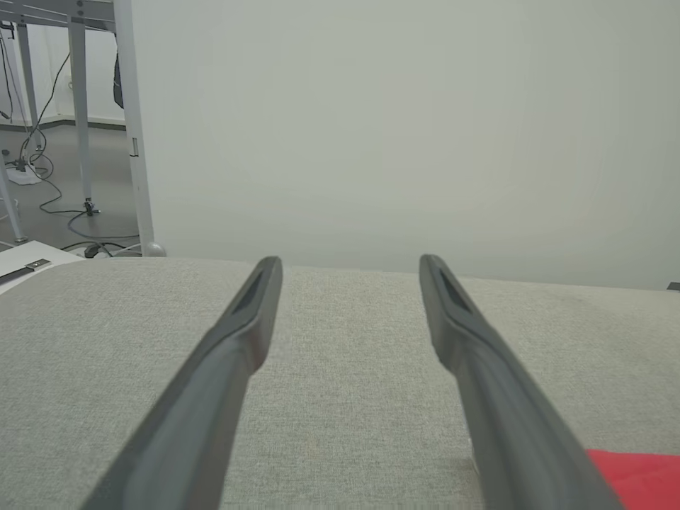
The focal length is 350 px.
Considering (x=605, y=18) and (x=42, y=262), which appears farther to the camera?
(x=42, y=262)

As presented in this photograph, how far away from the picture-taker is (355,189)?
61.4 centimetres

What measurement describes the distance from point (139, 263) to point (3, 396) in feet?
0.660

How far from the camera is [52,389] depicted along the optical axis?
0.239 m

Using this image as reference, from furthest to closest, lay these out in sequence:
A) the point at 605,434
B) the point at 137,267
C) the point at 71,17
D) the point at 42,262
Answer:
the point at 71,17 → the point at 42,262 → the point at 137,267 → the point at 605,434

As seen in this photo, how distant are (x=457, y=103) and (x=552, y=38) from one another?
0.538 ft

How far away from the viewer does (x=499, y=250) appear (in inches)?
26.40

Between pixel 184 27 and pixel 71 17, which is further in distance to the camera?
pixel 71 17

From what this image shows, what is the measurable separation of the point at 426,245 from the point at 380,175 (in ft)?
0.543

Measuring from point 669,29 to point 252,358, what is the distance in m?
0.768

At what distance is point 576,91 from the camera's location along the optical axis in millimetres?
540

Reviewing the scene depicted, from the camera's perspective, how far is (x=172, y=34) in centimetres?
50.0

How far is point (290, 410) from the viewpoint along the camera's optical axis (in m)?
0.248

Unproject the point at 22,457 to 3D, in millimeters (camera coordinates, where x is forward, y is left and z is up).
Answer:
(197, 190, -122)

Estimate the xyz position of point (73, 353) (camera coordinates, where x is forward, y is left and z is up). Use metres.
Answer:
(0.271, 0.214, -0.080)

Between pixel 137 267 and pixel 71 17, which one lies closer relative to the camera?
pixel 137 267

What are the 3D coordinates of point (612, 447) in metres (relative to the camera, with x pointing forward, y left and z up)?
(0.254, -0.203, -0.144)

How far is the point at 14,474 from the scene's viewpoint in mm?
187

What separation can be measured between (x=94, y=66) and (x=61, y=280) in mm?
2335

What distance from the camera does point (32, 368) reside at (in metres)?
0.253

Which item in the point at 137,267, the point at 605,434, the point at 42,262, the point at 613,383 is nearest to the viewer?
the point at 605,434

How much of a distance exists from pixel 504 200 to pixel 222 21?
1.804ft

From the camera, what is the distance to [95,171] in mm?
1581
